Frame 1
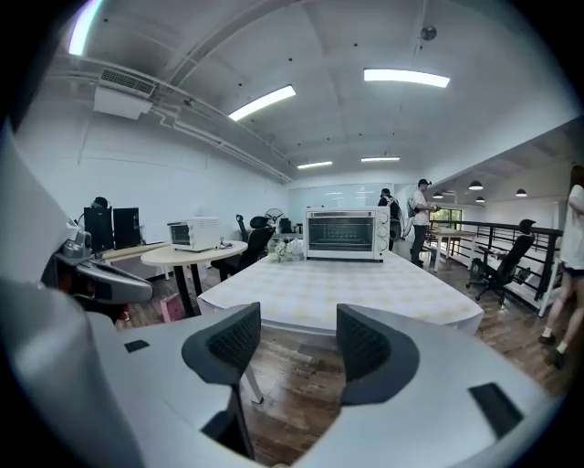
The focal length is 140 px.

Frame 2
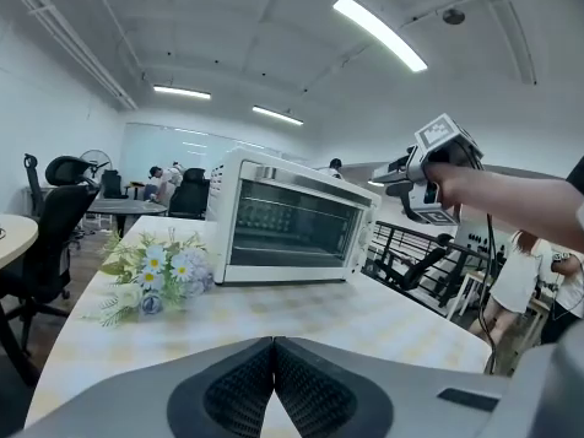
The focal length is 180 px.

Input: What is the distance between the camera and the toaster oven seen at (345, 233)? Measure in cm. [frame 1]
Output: 69.9 centimetres from the camera.
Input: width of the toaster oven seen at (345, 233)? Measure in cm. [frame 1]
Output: About 26.0 centimetres.
